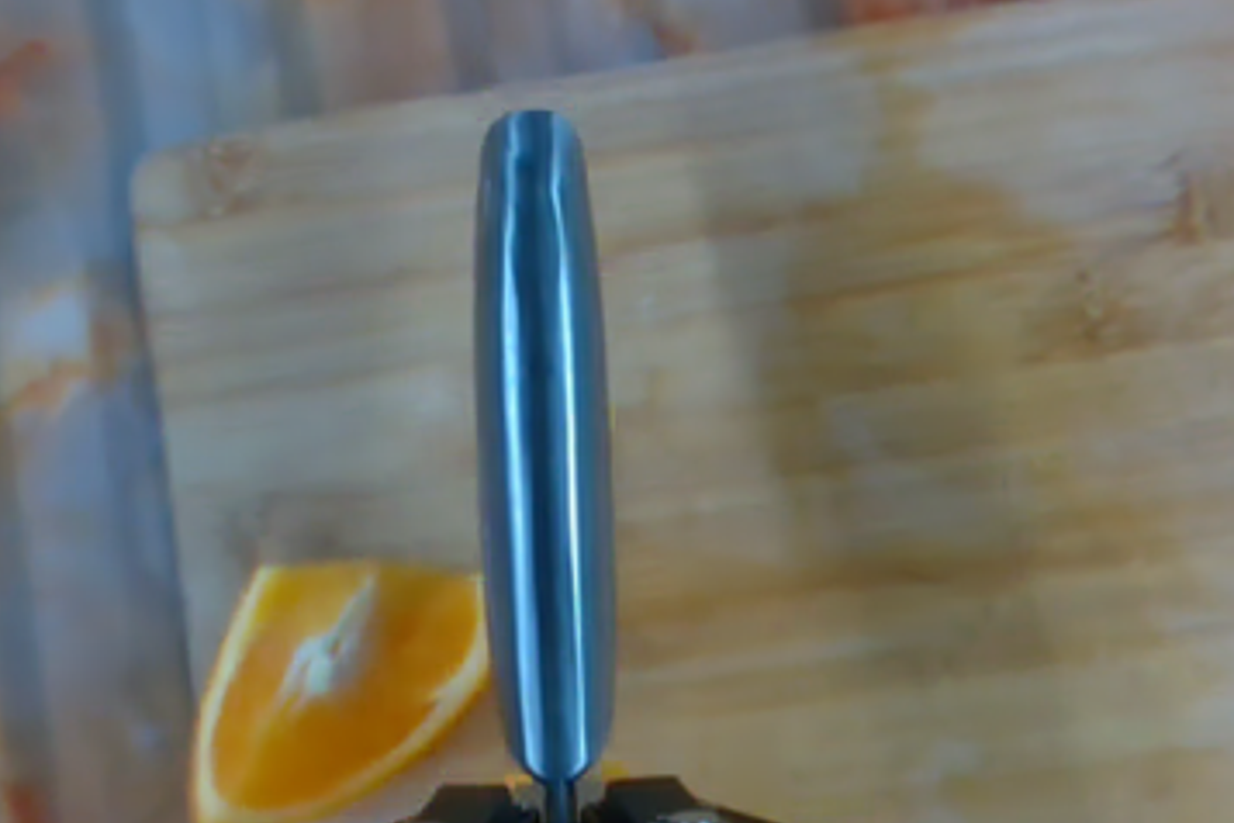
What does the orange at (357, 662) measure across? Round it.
2 inches.
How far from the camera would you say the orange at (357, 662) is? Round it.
11 inches.
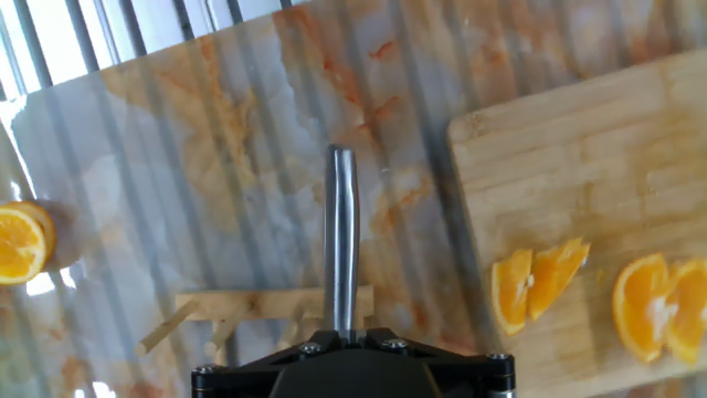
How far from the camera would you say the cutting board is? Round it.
15 inches.
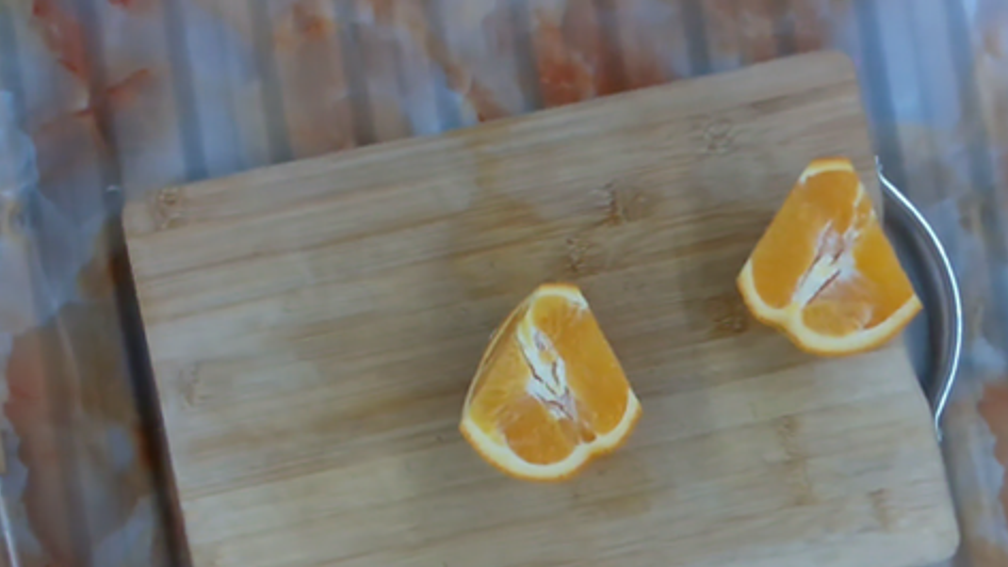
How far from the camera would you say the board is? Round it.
17 inches.
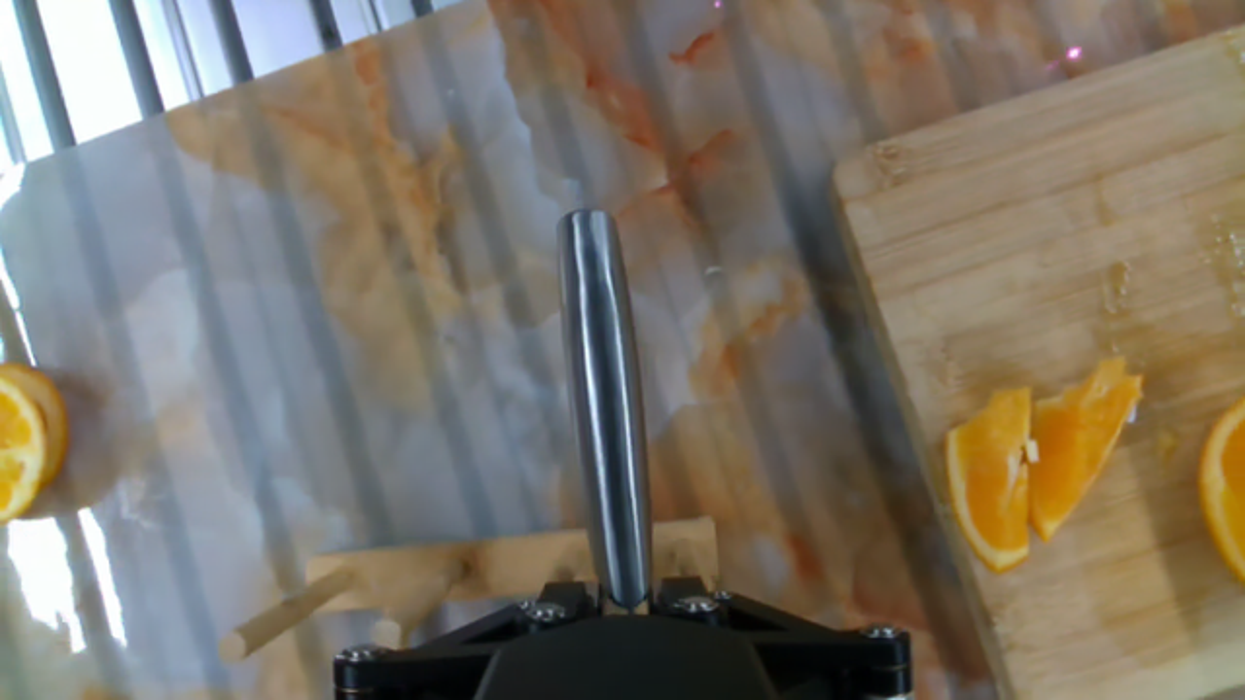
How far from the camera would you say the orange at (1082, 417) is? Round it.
12 inches.
